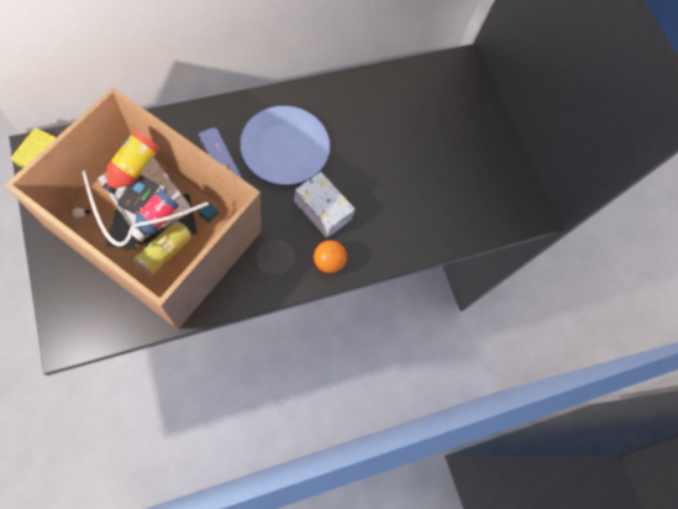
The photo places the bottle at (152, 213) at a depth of 1.18 m.
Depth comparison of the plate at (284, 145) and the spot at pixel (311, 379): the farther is the spot at pixel (311, 379).
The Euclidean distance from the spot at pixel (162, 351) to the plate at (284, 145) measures 1.04 m.
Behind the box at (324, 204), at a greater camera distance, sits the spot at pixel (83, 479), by 0.58 m.
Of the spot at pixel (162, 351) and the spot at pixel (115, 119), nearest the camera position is the spot at pixel (115, 119).
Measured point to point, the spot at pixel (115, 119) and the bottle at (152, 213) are 0.27 m apart.
